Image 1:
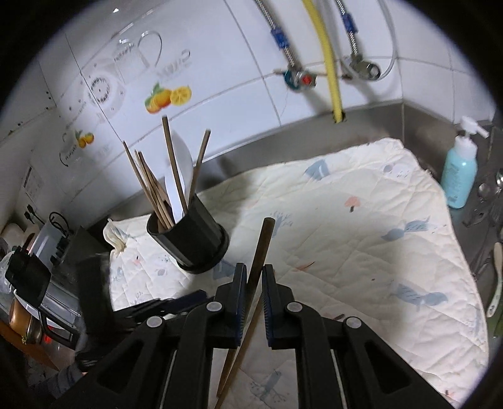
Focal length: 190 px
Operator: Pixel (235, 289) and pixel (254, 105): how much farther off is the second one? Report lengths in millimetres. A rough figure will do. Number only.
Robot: 236
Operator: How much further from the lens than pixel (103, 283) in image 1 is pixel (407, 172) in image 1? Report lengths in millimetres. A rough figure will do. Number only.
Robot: 143
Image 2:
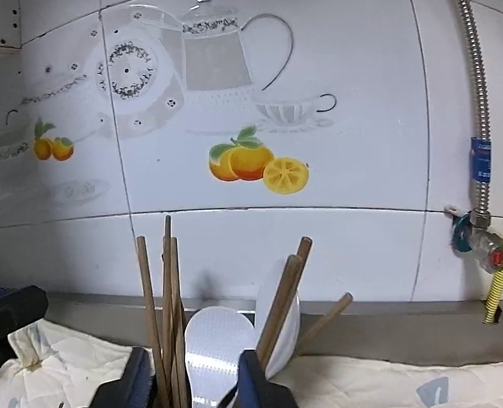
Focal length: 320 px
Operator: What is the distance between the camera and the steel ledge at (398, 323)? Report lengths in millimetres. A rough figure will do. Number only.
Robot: 319
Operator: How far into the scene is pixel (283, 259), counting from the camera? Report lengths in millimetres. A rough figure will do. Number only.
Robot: 342
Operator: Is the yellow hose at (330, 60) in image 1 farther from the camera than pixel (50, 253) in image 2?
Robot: no
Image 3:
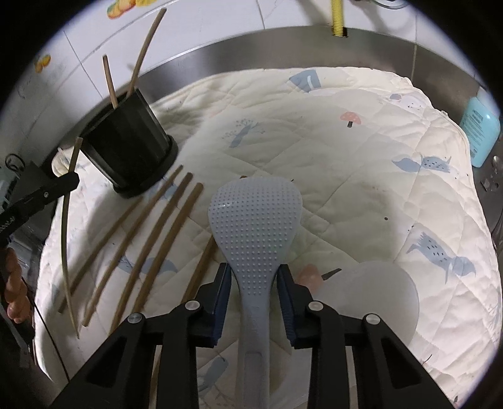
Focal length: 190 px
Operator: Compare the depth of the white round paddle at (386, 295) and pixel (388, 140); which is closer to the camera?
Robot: white round paddle at (386, 295)
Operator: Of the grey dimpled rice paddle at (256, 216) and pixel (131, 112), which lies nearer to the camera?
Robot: grey dimpled rice paddle at (256, 216)
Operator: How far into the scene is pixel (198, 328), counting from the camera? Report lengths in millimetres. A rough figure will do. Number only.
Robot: 67
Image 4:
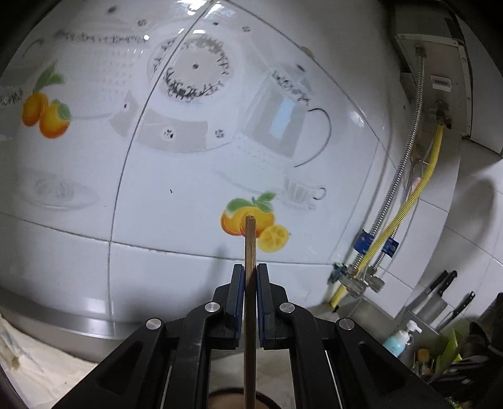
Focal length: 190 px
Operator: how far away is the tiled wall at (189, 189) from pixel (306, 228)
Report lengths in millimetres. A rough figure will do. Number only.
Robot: 166
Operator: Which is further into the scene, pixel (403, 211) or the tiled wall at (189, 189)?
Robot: pixel (403, 211)
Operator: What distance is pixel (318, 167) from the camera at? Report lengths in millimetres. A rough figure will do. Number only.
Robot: 223
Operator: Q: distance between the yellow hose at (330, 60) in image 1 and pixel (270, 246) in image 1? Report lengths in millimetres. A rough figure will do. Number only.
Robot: 356
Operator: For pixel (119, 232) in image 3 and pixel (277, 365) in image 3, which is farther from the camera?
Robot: pixel (119, 232) in image 3
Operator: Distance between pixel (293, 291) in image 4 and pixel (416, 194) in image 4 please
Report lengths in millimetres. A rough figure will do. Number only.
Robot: 321
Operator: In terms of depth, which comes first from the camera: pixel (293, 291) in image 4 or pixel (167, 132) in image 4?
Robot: pixel (167, 132) in image 4
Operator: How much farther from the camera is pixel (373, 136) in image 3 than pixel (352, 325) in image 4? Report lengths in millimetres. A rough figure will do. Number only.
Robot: 111
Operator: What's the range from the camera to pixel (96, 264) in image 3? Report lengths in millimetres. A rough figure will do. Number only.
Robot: 177
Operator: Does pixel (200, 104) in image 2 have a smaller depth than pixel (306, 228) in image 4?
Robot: no
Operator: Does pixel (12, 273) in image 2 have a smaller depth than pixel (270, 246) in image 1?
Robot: no
